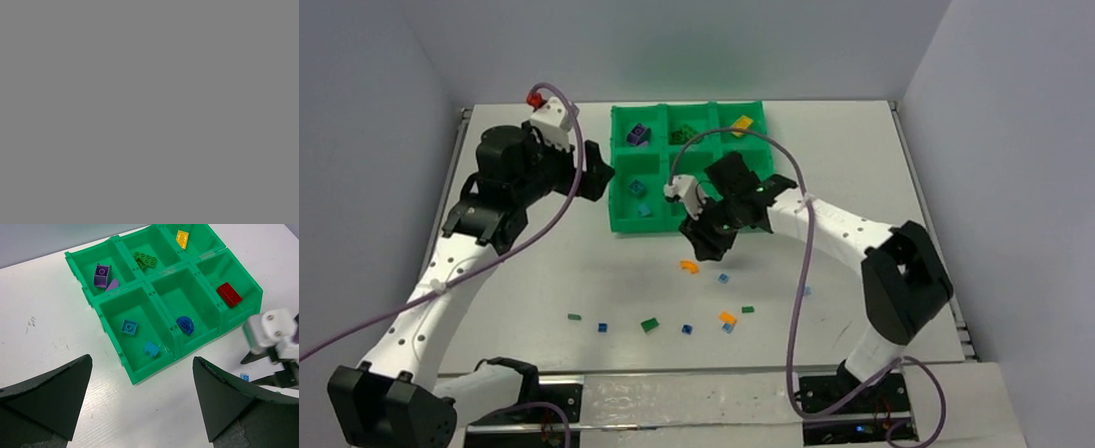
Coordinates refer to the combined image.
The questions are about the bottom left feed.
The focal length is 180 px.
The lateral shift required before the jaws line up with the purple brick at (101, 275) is 4.4 inches to the left.
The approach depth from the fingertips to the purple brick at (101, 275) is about 12.2 inches.
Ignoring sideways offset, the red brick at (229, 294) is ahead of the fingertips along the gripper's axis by 12.3 inches.
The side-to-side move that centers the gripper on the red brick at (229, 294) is 8.4 inches to the right.
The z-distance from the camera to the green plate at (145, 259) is 19.5 inches.
